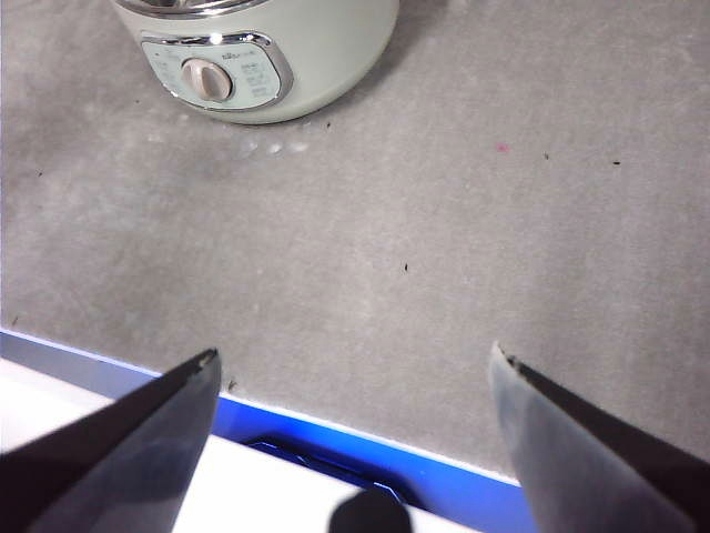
Is the knob near (205, 77) less than 0.7 meters from where the fingers end? (Y/N)
Answer: Y
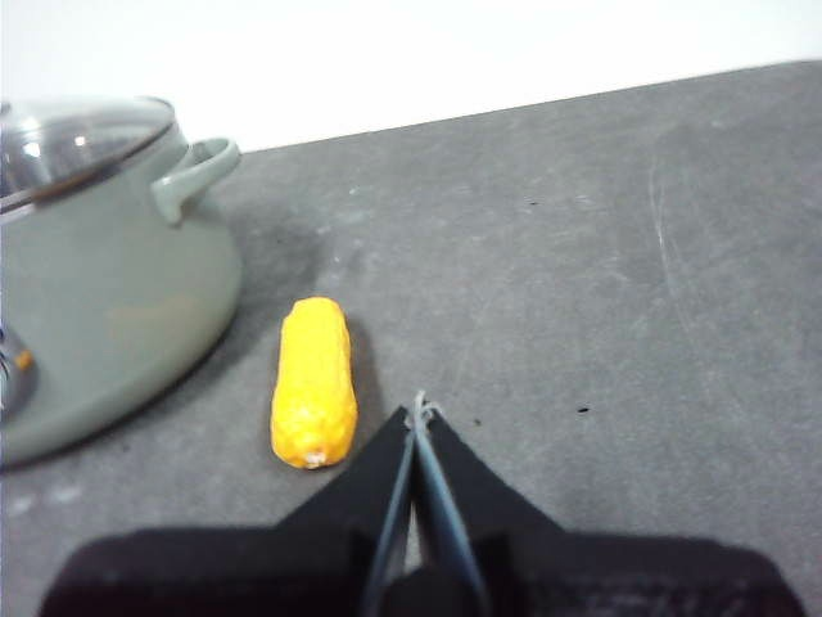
Is the lid near (61, 144) less than 0.77 meters from where the fingers end? (Y/N)
Answer: Y
